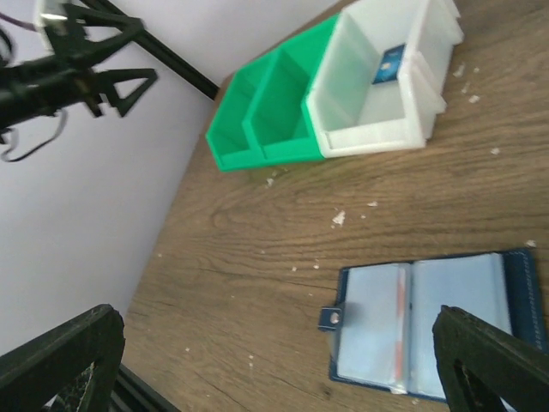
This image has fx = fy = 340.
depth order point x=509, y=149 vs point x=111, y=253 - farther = point x=111, y=253
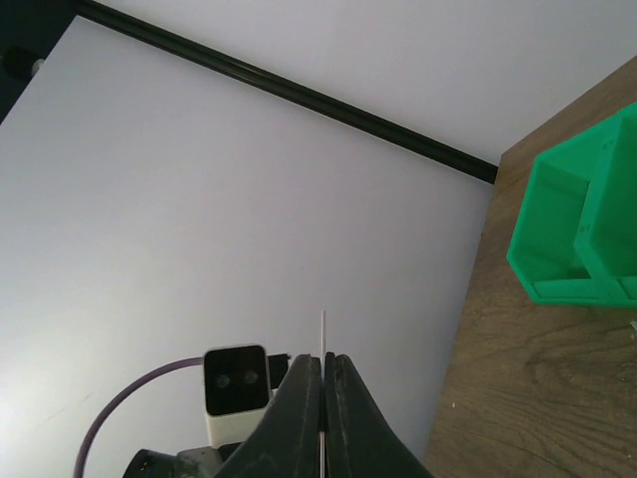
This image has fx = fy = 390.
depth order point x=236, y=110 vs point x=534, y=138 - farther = point x=236, y=110
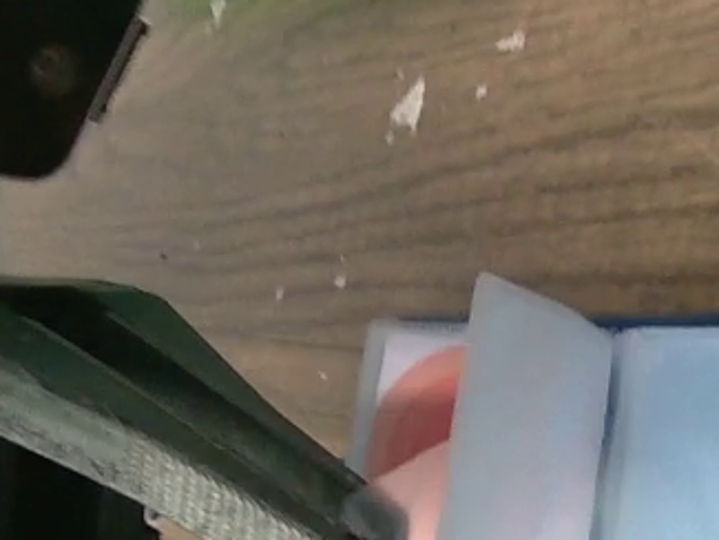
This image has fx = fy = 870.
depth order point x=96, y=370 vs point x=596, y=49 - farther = point x=596, y=49
